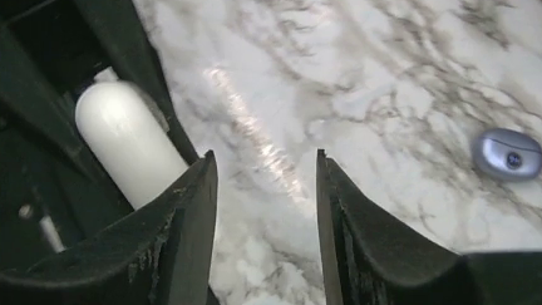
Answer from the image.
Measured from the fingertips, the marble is 39 cm away.
